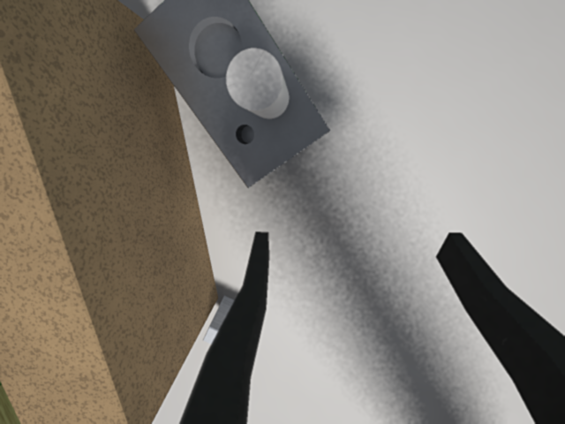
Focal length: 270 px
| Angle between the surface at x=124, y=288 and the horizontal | 90 deg |
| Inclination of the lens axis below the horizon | 74 deg |
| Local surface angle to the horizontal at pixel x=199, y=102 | 0 deg |
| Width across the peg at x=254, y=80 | 1.0 inches |
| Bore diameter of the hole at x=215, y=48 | 1.3 inches |
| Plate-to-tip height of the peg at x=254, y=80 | 2.2 inches |
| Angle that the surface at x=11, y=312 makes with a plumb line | 90 deg |
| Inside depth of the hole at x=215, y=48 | 0.4 inches |
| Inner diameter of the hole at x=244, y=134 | 0.5 inches |
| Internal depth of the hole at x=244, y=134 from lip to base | 0.7 inches |
